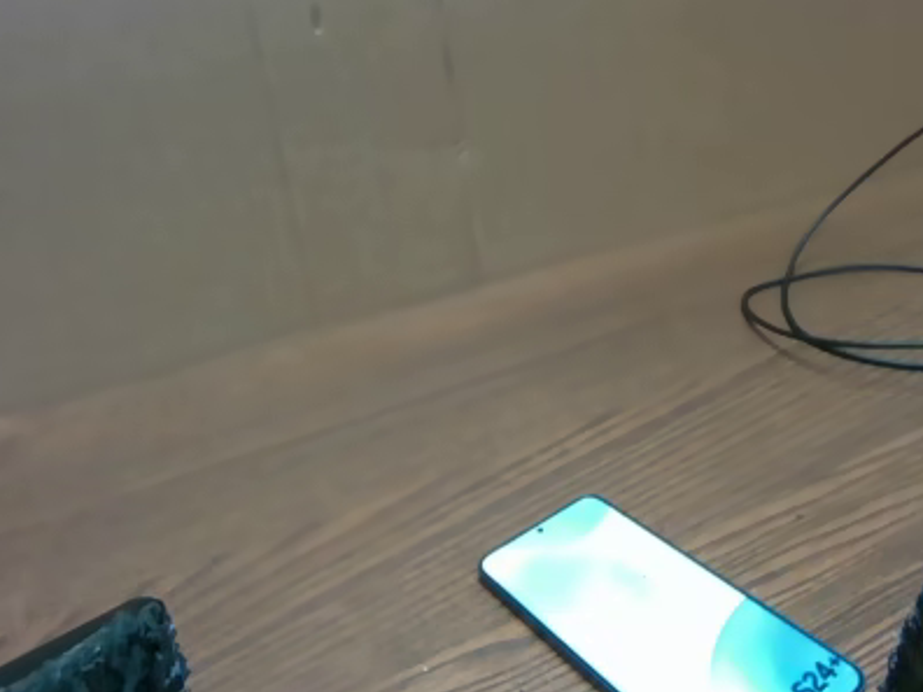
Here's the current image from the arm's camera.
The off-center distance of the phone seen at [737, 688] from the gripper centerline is 70 millimeters right.
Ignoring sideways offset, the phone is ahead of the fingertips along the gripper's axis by 129 millimeters.
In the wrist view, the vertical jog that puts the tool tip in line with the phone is 155 millimeters down.
